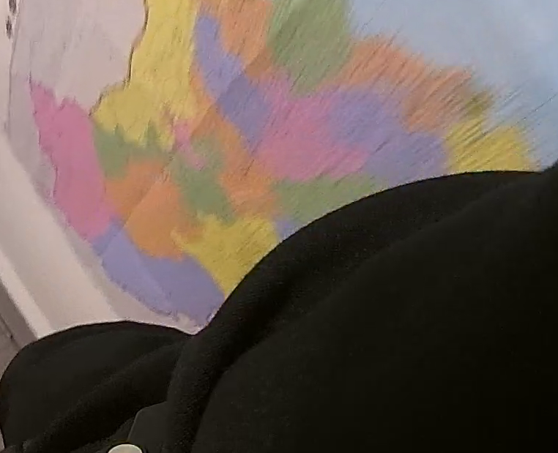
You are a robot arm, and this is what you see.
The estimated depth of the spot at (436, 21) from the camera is 20.3 centimetres.
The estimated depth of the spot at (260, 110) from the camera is 31.1 centimetres.
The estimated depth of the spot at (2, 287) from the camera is 119.4 centimetres.
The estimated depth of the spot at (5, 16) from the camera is 52.1 centimetres.
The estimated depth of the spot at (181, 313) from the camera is 55.9 centimetres.
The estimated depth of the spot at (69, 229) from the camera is 69.8 centimetres.
